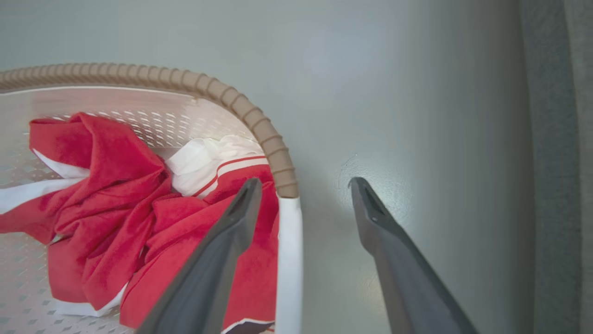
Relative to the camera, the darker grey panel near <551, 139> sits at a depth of 0.125 m.
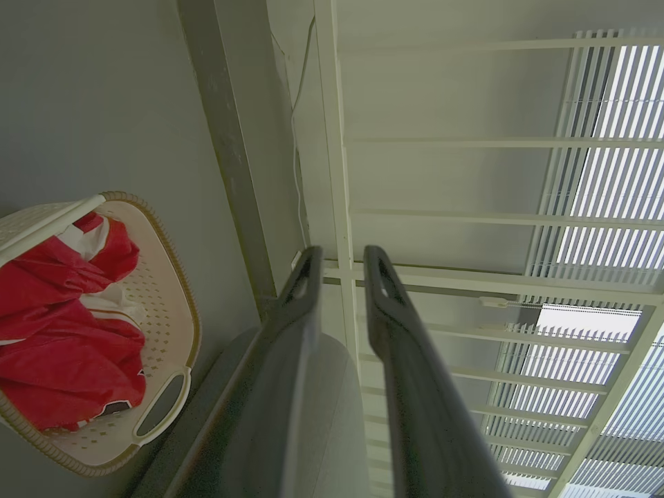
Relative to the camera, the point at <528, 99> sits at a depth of 0.828 m.
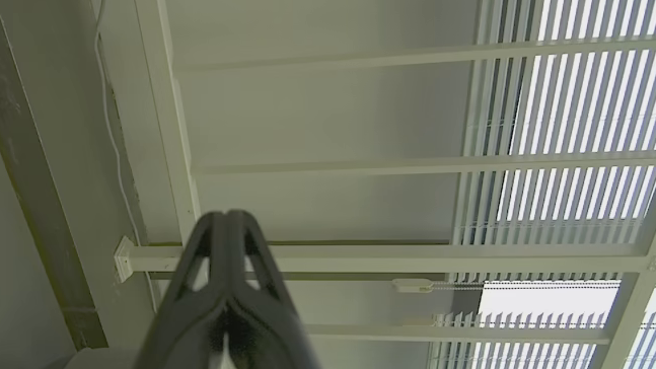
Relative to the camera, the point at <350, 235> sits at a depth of 1.071 m.
